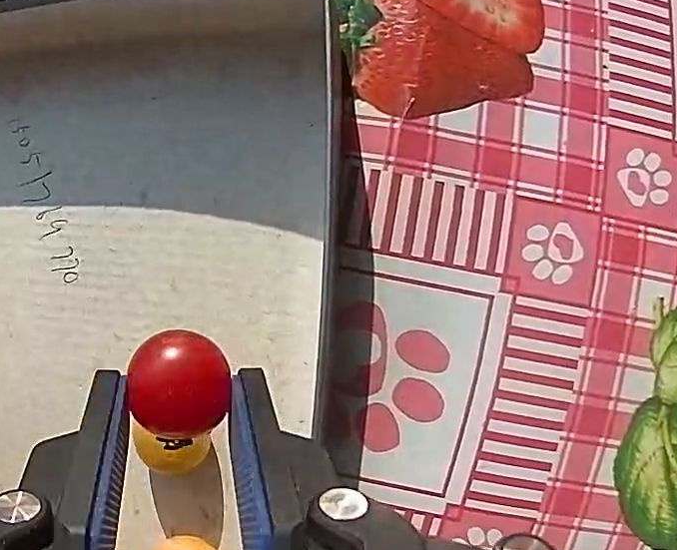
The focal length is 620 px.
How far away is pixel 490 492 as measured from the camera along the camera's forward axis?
7.03 inches

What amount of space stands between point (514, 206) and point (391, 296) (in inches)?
1.83

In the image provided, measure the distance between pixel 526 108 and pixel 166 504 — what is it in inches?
6.59

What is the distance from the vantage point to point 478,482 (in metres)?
0.179

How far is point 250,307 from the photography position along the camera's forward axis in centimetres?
18.1

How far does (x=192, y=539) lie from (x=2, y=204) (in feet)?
0.424

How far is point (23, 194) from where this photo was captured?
186 millimetres

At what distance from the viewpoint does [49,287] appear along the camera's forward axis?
18.5 cm

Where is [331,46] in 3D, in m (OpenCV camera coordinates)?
(0.000, -0.061, 0.158)

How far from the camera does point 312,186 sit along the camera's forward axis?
0.595 ft

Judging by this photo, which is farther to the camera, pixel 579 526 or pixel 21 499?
pixel 579 526

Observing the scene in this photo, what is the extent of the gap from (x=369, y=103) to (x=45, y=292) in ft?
0.399

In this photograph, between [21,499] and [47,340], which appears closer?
[21,499]

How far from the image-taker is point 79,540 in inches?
2.66

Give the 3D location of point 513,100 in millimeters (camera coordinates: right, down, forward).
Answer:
(57, -52, 183)

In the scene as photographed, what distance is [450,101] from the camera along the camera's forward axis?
0.183 metres

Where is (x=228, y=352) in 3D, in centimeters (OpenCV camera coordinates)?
(-3.3, 2.3, 18.1)

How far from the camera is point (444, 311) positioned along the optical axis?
0.182m

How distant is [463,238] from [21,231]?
14.3cm

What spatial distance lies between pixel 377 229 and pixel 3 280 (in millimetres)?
125
